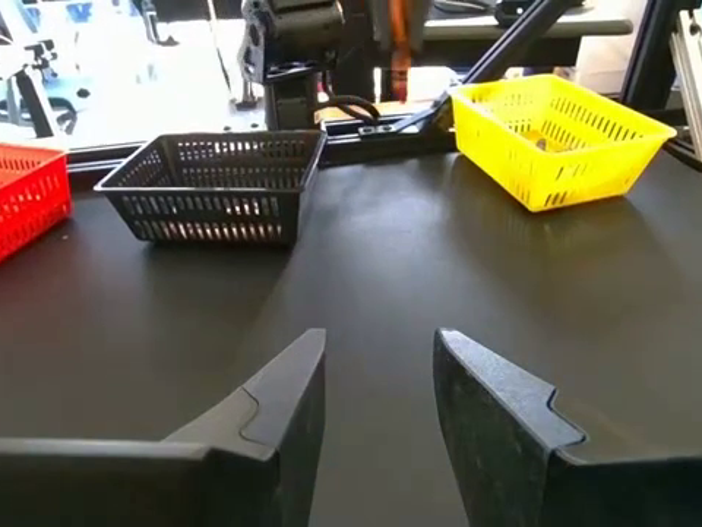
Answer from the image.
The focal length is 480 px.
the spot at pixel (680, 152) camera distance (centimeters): 45.6
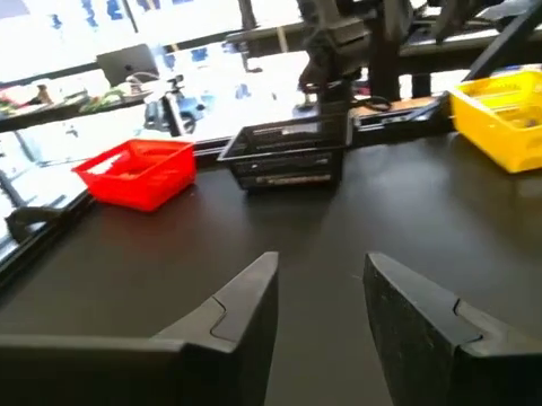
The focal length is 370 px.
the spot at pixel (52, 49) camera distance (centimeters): 306.2
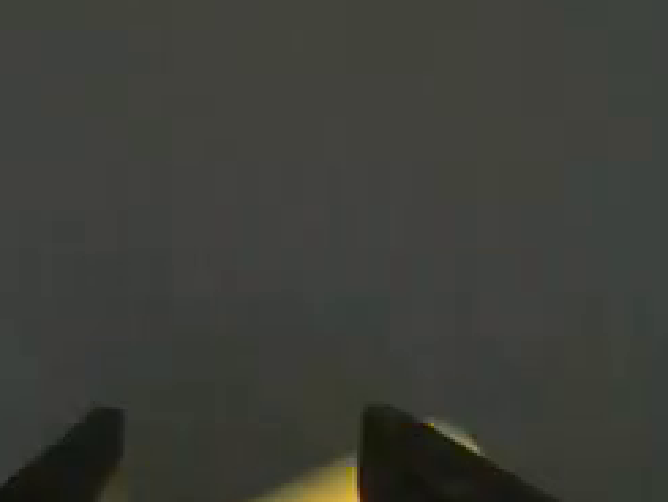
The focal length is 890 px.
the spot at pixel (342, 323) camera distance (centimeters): 22.9
